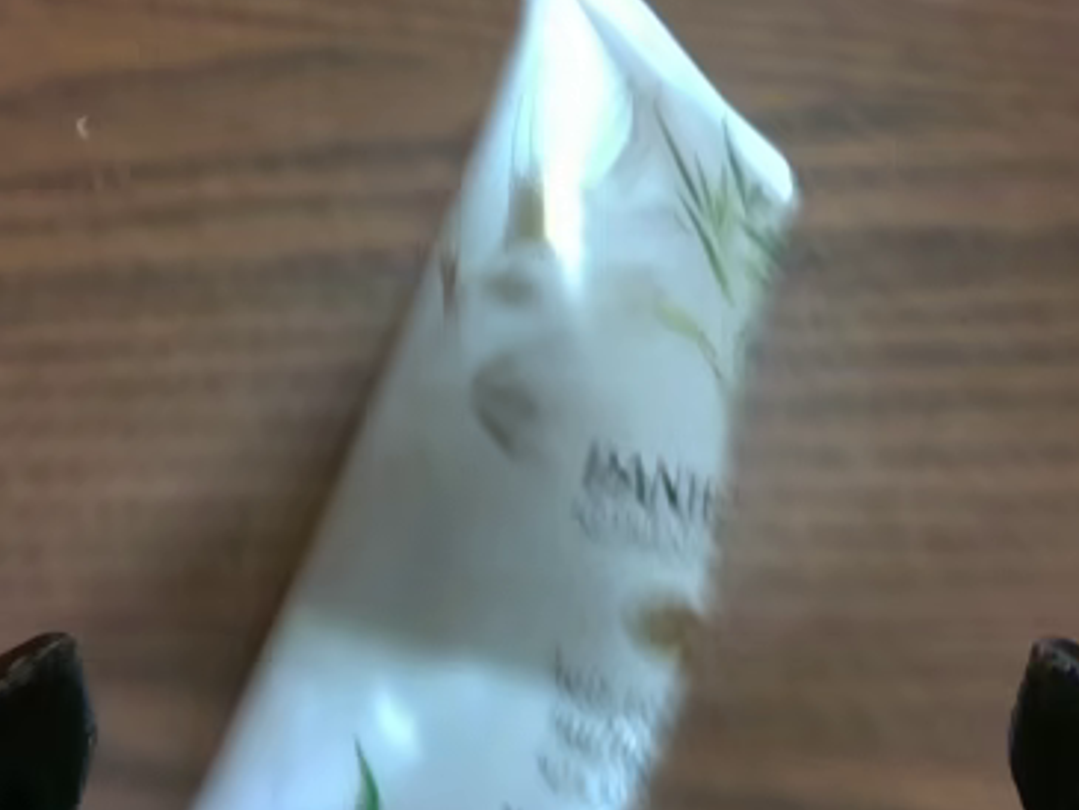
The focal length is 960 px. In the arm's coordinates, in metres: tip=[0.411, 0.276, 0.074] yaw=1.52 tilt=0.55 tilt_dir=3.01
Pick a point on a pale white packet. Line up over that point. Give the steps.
Pale white packet: at (447, 737)
Where the gripper would land: (526, 594)
Gap right in the picture ≈ -0.013 m
Gap up in the picture ≈ -0.024 m
Picture right, in the arm's axes = (cos(yaw), sin(yaw)) = (cos(1.52), sin(1.52)) = (0.051, 0.999)
Picture up, in the arm's axes = (-sin(yaw), cos(yaw)) = (-0.999, 0.051)
Move = gap right * picture right + gap up * picture up = -0.013 * (0.051, 0.999) + (-0.024) * (-0.999, 0.051) = (0.023, -0.014) m
Goal = tip + move = (0.411, 0.276) + (0.023, -0.014) = (0.434, 0.262) m
Distance to move = sqrt(0.023^2 + (-0.014)^2) = 0.027 m
Lined up before the move (within 0.02 m)? 0.027 >= 0.02, so no
